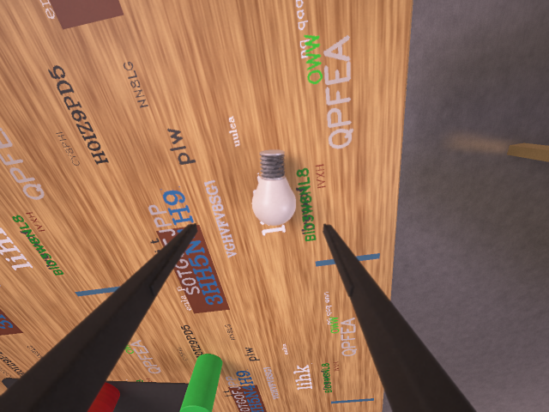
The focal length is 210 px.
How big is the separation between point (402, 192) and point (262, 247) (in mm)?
1219

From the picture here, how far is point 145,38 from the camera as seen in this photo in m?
0.123

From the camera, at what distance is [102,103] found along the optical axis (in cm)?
13.8

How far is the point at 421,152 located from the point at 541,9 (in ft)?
2.130

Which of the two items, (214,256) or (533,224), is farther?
(533,224)

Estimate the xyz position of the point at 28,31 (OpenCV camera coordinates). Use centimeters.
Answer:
(-14.6, -10.4, 12.3)

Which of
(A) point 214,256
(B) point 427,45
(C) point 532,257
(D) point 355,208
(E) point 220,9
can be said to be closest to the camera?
(E) point 220,9

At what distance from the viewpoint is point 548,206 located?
1.176 m

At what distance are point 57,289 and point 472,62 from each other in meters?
1.478

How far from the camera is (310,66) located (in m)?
0.128

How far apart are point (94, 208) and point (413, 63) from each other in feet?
4.061

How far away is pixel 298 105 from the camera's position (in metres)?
0.137

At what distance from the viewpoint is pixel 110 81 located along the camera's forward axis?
0.133 m

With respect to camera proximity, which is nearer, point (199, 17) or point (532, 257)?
point (199, 17)

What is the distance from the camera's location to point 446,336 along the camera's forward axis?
5.362 feet

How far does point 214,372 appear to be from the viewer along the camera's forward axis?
0.230 m

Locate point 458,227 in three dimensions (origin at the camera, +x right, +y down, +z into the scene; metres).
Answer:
(1.104, 0.126, 1.237)
